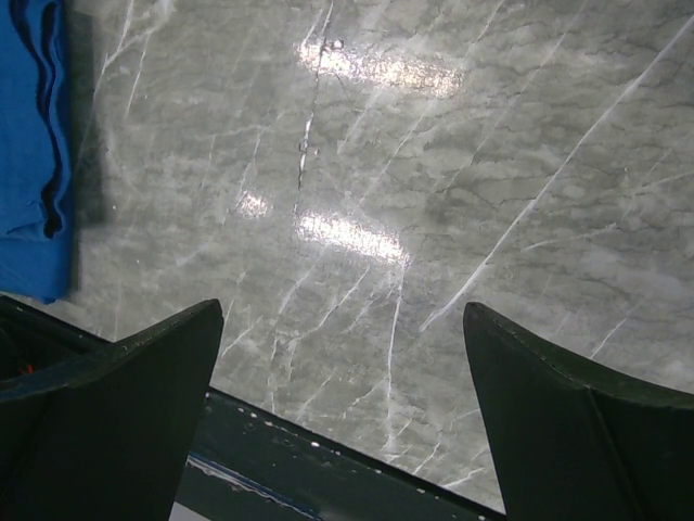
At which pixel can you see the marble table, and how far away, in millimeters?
(434, 185), 241 millimeters

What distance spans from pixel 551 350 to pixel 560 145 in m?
0.154

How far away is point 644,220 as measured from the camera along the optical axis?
0.691 ft

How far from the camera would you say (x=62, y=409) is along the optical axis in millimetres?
71

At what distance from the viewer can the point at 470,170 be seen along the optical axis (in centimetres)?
23.3

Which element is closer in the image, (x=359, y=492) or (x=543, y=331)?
(x=543, y=331)

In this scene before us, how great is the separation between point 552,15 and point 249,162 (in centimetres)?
18.7

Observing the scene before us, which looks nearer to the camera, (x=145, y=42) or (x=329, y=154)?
(x=329, y=154)

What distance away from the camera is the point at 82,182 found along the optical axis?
32.8 cm

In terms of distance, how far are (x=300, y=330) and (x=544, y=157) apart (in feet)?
0.604

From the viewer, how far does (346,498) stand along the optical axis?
1.013 ft

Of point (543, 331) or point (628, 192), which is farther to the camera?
point (543, 331)

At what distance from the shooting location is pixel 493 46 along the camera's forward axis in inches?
8.48

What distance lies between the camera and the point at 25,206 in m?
0.297

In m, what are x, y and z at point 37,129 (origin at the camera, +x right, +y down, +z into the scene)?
(-0.223, -0.090, 0.296)

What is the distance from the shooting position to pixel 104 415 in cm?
8.2

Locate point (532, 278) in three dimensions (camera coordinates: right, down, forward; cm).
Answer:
(9.8, 1.1, 23.4)

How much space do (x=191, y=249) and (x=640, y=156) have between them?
0.280 m
